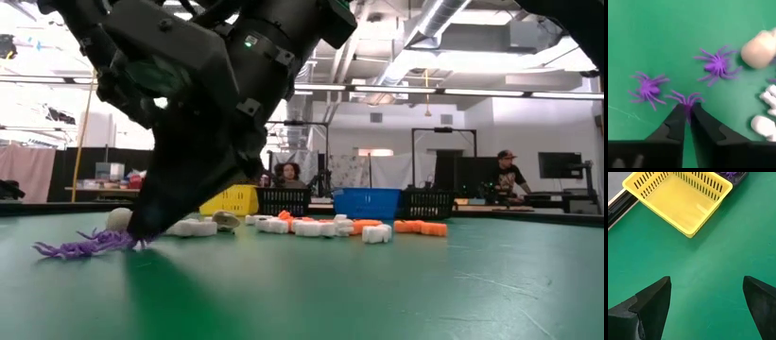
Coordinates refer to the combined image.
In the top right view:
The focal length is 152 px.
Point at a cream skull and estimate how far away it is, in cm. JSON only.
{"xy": [762, 46], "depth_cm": 8.6}
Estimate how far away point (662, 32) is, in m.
0.110
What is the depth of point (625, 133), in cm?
10.3
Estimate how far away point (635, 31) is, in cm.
11.3
